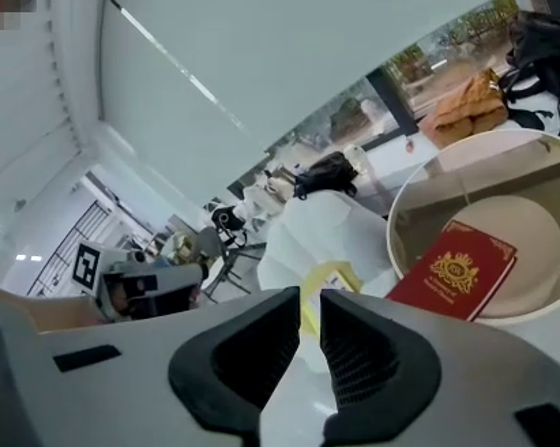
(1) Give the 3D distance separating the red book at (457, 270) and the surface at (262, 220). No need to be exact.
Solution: 144 cm
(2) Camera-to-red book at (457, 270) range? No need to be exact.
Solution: 33 cm
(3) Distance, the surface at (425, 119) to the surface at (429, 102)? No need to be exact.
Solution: 16 cm
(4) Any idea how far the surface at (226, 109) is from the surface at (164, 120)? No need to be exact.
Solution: 79 cm
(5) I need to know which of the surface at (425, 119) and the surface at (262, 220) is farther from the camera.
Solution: the surface at (262, 220)
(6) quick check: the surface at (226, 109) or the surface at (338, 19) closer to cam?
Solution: the surface at (338, 19)
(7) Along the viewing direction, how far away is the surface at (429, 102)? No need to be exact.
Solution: 77 cm
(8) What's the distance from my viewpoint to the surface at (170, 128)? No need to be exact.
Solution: 161 cm
